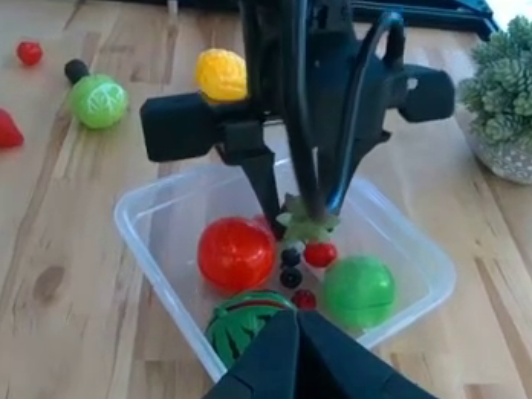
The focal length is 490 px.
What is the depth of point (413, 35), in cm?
67.3
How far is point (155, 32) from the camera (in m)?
0.598
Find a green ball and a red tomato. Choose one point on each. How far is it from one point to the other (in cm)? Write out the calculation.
Green ball: at (358, 282), depth ~ 30.4 cm
Red tomato: at (236, 245), depth ~ 32.6 cm
Gap across the image ~ 7.9 cm
Depth gap = 32.6 - 30.4 = 2.2 cm
Straight-line distance = sqrt(gap across the image**2 + depth gap**2) = sqrt(7.9**2 + 2.2**2) = 8.2 cm
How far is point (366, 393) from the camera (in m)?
0.067
